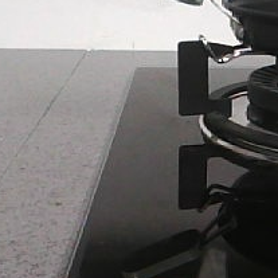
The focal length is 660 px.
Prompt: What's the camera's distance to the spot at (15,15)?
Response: ~0.73 metres

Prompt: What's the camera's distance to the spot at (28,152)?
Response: ~0.44 metres

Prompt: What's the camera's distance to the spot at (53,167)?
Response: ~0.42 metres

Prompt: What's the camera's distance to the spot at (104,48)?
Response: ~0.74 metres

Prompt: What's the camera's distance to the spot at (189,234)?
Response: ~0.32 metres

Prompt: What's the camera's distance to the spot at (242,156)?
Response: ~0.41 metres

